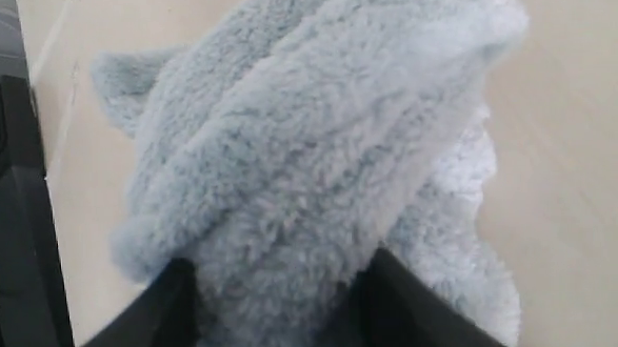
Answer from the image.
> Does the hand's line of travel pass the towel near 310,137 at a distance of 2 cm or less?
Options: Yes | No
No
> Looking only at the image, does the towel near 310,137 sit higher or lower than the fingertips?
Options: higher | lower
higher
